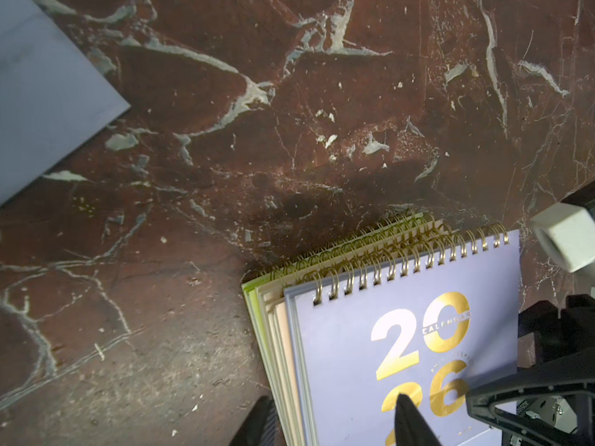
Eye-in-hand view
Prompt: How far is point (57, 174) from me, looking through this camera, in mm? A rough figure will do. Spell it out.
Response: one hundred forty-seven millimetres

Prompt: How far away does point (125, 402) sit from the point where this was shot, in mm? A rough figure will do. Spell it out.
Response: one hundred sixty-three millimetres

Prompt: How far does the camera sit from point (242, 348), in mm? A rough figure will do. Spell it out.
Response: one hundred eighty-eight millimetres

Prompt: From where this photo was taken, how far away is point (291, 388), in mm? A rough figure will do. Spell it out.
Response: one hundred fifty-four millimetres

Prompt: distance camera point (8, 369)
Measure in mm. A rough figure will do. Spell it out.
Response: one hundred forty-three millimetres

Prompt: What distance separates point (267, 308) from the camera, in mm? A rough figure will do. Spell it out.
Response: one hundred fifty-eight millimetres

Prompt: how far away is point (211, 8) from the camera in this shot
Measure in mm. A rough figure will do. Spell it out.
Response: one hundred seventy millimetres

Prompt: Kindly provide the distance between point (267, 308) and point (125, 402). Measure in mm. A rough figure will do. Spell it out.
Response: eighty-seven millimetres

